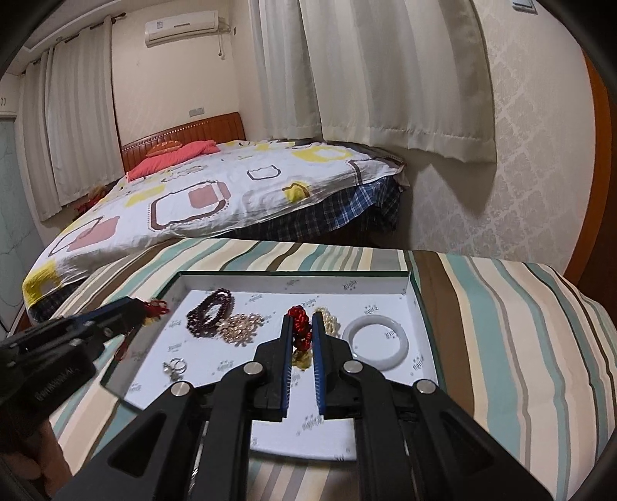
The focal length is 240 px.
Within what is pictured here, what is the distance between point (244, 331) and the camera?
26.0 centimetres

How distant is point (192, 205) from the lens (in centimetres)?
63.8

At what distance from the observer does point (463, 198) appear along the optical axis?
0.643 metres

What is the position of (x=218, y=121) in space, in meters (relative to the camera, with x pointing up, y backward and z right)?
(1.564, -2.129, -0.898)

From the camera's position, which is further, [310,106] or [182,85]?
[182,85]

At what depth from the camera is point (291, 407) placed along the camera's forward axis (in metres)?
0.183

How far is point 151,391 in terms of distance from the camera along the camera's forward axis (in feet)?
0.633

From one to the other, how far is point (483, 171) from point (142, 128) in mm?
2803

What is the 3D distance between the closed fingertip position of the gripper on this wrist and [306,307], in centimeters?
16.0

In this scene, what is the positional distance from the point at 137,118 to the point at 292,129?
1912mm

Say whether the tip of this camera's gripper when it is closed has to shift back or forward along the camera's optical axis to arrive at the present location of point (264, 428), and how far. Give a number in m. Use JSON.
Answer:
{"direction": "forward", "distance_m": 0.037}

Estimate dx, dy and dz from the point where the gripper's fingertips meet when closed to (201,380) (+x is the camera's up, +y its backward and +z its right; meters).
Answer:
(-0.084, -0.080, -0.105)

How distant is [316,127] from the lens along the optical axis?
1129 mm

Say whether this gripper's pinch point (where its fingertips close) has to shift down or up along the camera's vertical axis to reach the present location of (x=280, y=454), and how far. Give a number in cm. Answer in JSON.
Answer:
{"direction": "down", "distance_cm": 11.8}

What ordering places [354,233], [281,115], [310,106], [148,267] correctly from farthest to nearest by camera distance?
[281,115], [310,106], [354,233], [148,267]

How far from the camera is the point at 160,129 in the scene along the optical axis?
1.886m

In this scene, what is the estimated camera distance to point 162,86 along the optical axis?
163.8 centimetres

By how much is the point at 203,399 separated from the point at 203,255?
0.412 metres

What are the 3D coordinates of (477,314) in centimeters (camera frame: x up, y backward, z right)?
(-6.2, -22.7, 21.9)

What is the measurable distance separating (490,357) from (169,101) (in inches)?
114.84

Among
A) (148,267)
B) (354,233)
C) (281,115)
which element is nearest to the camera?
(148,267)

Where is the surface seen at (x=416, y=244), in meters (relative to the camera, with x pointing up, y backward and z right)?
(0.086, -0.932, 0.497)

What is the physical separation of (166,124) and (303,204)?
2.287 meters

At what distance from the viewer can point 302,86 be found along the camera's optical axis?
3.228 ft

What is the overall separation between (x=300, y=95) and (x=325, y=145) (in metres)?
0.329

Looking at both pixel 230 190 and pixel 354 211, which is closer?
pixel 230 190

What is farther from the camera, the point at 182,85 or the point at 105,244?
the point at 182,85
